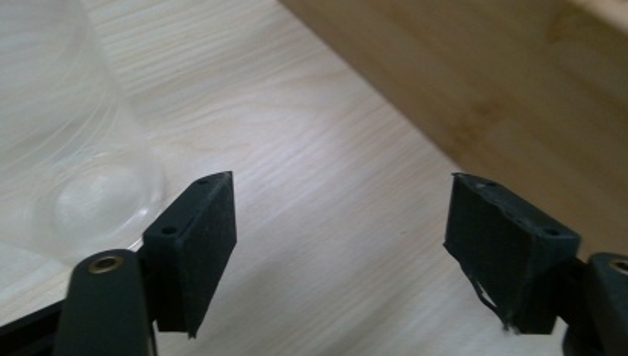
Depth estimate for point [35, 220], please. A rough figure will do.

Around 12cm

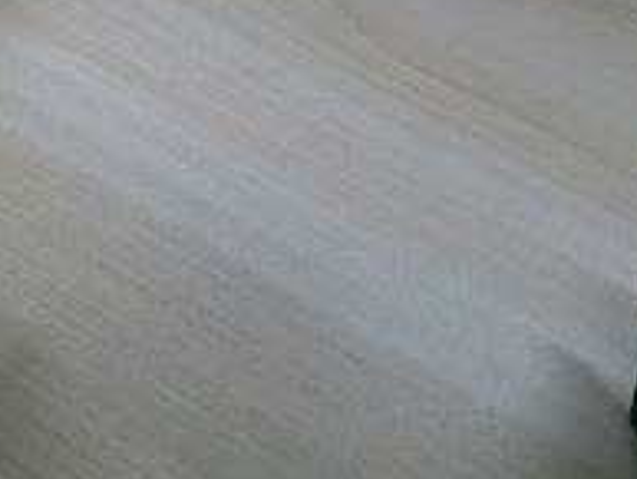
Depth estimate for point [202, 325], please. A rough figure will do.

Around 10cm

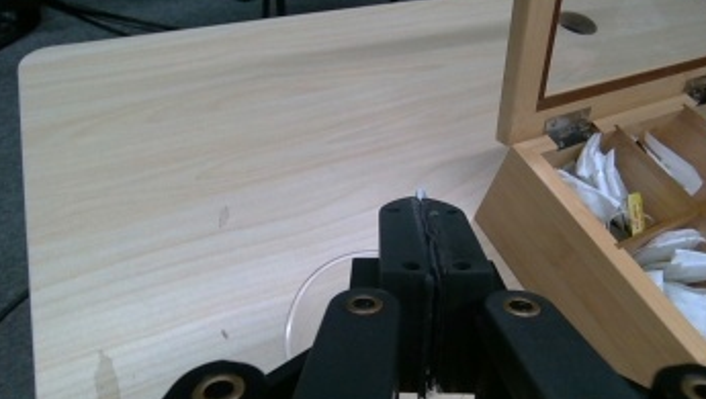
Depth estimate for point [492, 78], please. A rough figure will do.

Around 42cm

